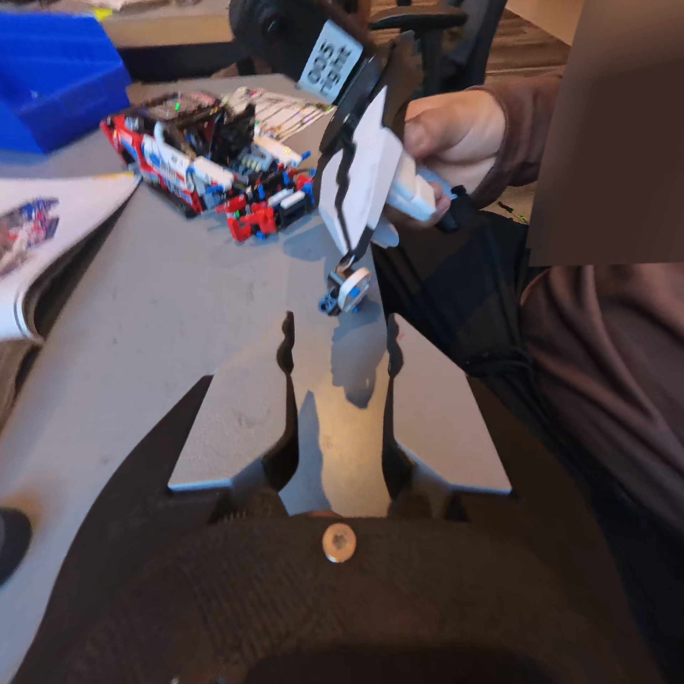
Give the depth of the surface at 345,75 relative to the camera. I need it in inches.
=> 8.0 in.
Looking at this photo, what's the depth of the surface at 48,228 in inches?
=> 11.9 in.
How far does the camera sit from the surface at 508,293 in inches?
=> 12.2 in.
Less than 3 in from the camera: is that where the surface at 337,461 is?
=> No.
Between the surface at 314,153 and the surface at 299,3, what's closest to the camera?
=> The surface at 299,3.
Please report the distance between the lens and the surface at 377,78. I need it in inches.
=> 6.7 in.
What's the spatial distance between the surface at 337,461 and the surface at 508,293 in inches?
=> 10.3 in.
